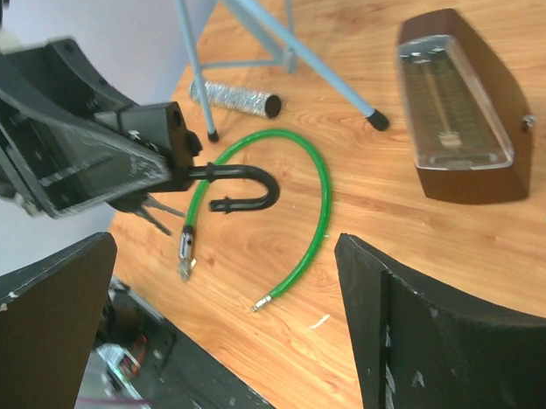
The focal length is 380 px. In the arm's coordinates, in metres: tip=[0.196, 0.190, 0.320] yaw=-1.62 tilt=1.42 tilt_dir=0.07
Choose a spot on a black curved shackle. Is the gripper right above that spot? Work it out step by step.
Black curved shackle: pixel (212, 172)
Where the gripper would land: (429, 335)
Error right in the image ~ -0.035 m
Error up in the image ~ 0.062 m
Image right, in the arm's axes = (cos(yaw), sin(yaw)) = (cos(-1.62), sin(-1.62)) = (-0.049, -0.999)
Image up, in the arm's axes = (-sin(yaw), cos(yaw)) = (0.999, -0.049)
Move = error right * image right + error up * image up = -0.035 * (-0.049, -0.999) + 0.062 * (0.999, -0.049) = (0.064, 0.032) m
Target = tip + move = (0.196, 0.190) + (0.064, 0.032) = (0.260, 0.222) m
Distance to move = sqrt(0.064**2 + 0.032**2) = 0.072 m
Lined up (within 0.02 m)? 0.072 >= 0.02, so no
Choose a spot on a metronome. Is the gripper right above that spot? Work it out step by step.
Metronome: pixel (469, 116)
Where the gripper would land: (429, 335)
Error right in the image ~ 0.093 m
Error up in the image ~ 0.139 m
Image right, in the arm's axes = (cos(yaw), sin(yaw)) = (cos(-1.62), sin(-1.62)) = (-0.049, -0.999)
Image up, in the arm's axes = (-sin(yaw), cos(yaw)) = (0.999, -0.049)
Move = error right * image right + error up * image up = 0.093 * (-0.049, -0.999) + 0.139 * (0.999, -0.049) = (0.134, -0.100) m
Target = tip + move = (0.196, 0.190) + (0.134, -0.100) = (0.330, 0.090) m
Distance to move = sqrt(0.134**2 + (-0.100)**2) = 0.167 m
Lined up (within 0.02 m)? 0.167 >= 0.02, so no
